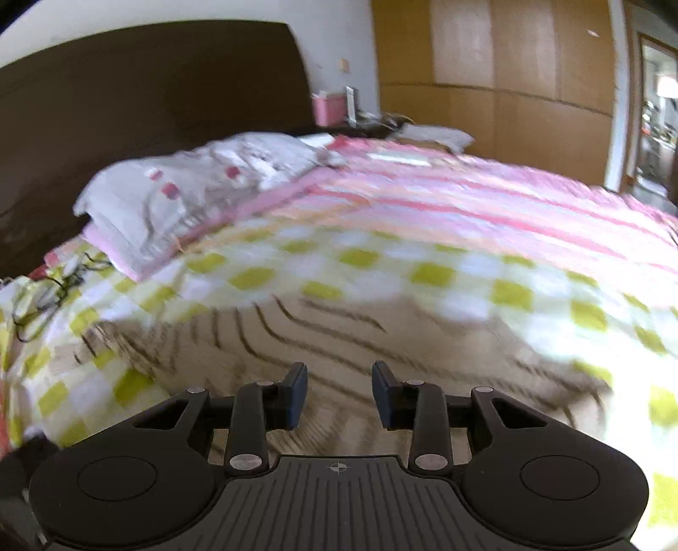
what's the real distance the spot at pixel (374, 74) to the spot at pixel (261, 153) 172.3cm
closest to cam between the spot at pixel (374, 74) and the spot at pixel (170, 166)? the spot at pixel (170, 166)
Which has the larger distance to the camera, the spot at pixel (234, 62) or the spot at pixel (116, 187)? the spot at pixel (234, 62)
